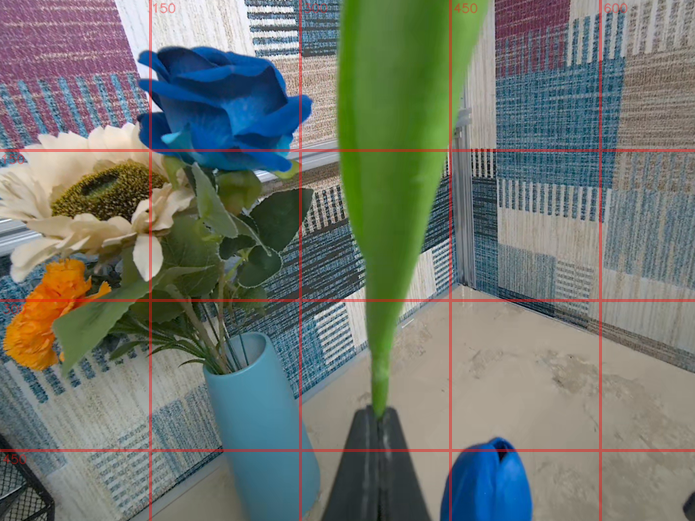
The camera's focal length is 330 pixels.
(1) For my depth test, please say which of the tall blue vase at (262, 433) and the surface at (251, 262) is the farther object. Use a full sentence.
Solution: Seen from the camera, of the tall blue vase at (262, 433) and the surface at (251, 262) the further one is the tall blue vase at (262, 433).
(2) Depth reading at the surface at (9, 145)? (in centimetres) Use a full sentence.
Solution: The surface at (9, 145) has a depth from the camera of 34.7 centimetres.
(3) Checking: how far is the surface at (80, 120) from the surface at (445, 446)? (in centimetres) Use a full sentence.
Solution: The surface at (80, 120) and the surface at (445, 446) are 57.9 centimetres apart.
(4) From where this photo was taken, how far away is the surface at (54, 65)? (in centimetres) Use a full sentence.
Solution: The surface at (54, 65) lies at roughly 34.6 centimetres from the camera.
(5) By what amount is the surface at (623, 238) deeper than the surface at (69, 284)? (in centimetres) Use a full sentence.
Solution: From the viewpoint, the surface at (623, 238) is farther than the surface at (69, 284) by approximately 27.3 centimetres.
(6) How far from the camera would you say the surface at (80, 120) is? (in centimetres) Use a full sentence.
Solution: The surface at (80, 120) sits 37.0 centimetres from the camera.
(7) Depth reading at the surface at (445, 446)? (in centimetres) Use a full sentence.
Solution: The distance from the camera to the surface at (445, 446) is 47.1 centimetres.
